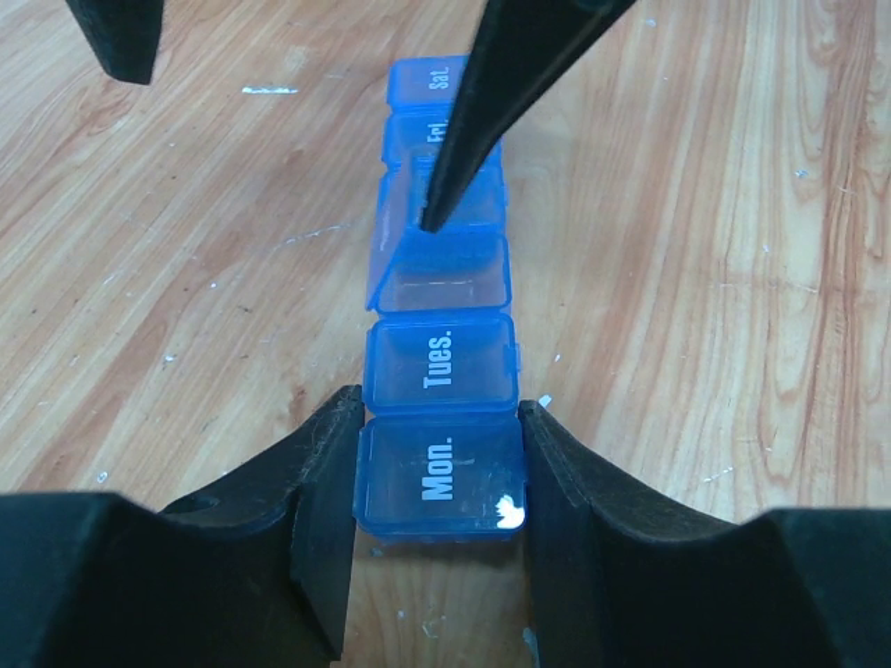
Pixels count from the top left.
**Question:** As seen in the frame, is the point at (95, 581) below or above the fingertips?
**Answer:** below

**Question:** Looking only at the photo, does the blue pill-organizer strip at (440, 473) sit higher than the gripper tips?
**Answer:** no

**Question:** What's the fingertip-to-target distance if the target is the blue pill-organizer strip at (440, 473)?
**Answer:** about 28 mm

